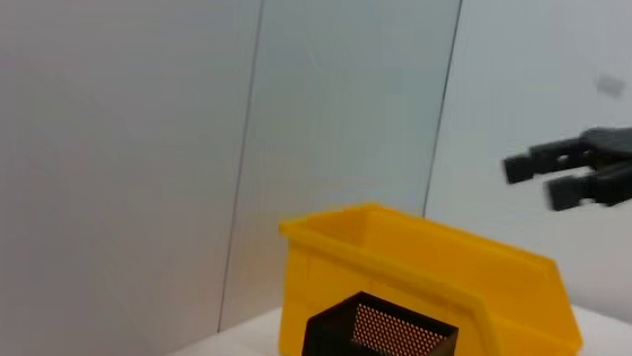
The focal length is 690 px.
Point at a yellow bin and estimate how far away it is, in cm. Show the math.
Location: (500, 291)
Endpoints: (286, 273), (578, 331)
Size in pixels = sqrt((578 - 286)^2 + (331 - 273)^2) = 298 px
Physical size: about 23.4 cm
Distance from the camera = focal length * physical size / size in pixels = 690 * 23.4 / 298 = 54.2 cm
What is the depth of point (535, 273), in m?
0.56
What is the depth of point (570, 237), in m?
0.83
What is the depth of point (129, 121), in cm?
47.7
